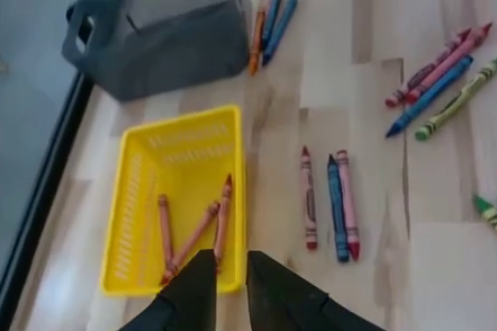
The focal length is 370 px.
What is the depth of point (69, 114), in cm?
44.9
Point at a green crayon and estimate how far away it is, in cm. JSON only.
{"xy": [486, 73], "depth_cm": 28.1}
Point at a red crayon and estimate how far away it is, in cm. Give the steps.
Pixel: (479, 34)
Edges: (409, 103), (491, 23)
Apparent size = √((491 − 409)² + (103 − 23)²) = 115 px
Physical size ≈ 9.3 cm
Distance = focal length × physical size / apparent size = 370 × 9.3 / 115 = 29.9 cm
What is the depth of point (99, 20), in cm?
45.4
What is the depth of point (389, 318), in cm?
24.6
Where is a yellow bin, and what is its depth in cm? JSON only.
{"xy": [181, 152], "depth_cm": 34.7}
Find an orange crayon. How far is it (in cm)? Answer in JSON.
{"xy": [224, 200], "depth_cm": 32.2}
